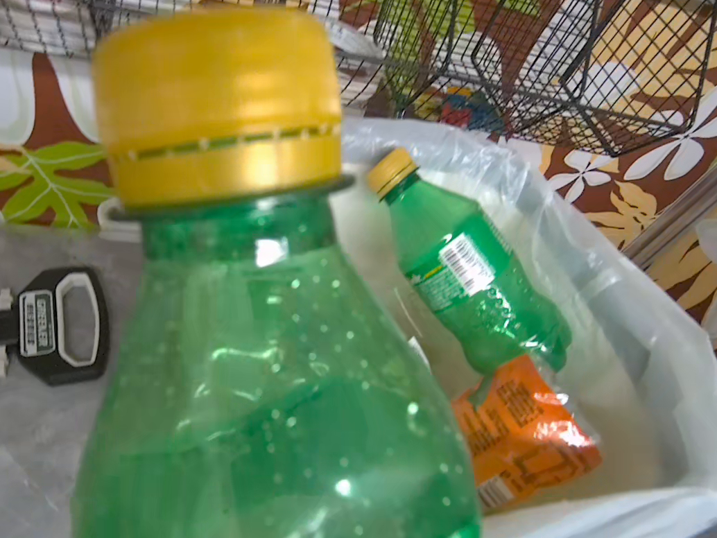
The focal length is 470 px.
- Which one is closer to the lens, the yellow cap @ (216, 84) or the green bottle @ (460, 266), in this image?
- the yellow cap
- Q: distance between the yellow cap @ (216, 84) and the green bottle @ (460, 266)? Roughly is fine.
- approx. 24 cm
- What is the real-world size of the yellow cap @ (216, 84) at its longest? Roughly is fine.
- approx. 3 cm
